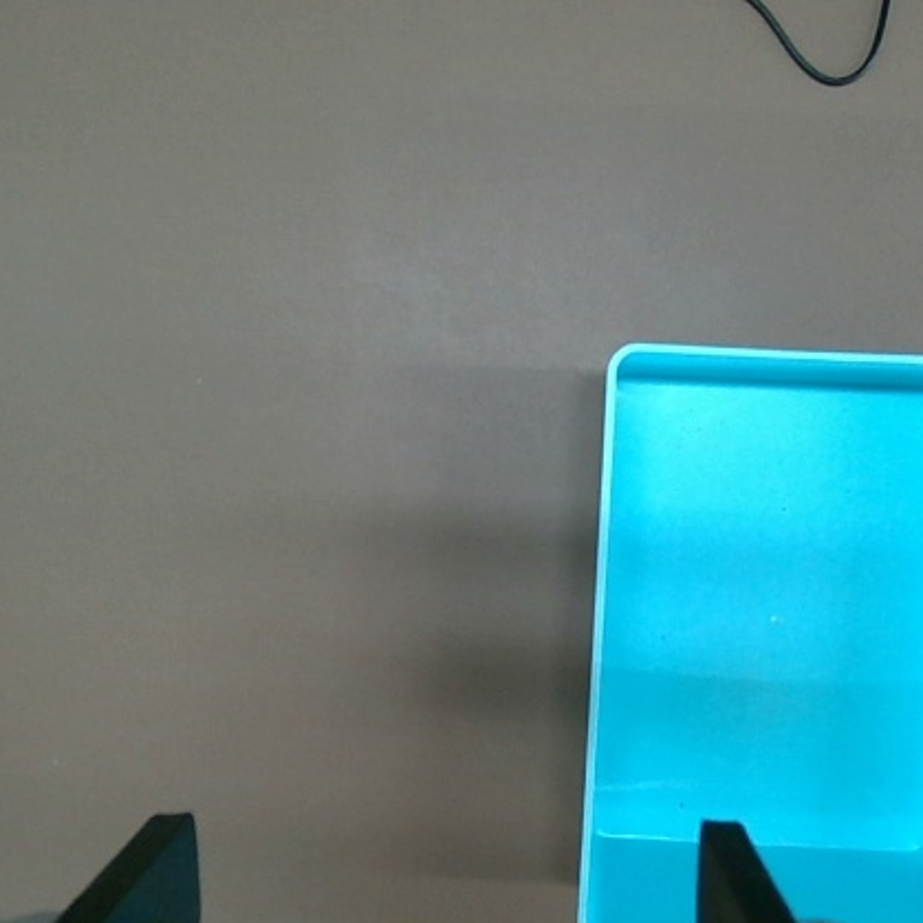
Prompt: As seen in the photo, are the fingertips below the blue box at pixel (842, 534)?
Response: Yes.

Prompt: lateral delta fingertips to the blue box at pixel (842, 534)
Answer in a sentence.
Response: The lateral offset of the blue box at pixel (842, 534) from the gripper fingertips is 218 millimeters right.

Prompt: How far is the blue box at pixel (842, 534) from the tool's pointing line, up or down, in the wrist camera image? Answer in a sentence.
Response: The TCP, moving up or down in the tool frame to center on the blue box at pixel (842, 534), needs to go 16 millimeters up.

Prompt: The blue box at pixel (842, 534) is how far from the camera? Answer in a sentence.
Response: The image puts the blue box at pixel (842, 534) at a depth of 525 millimeters.

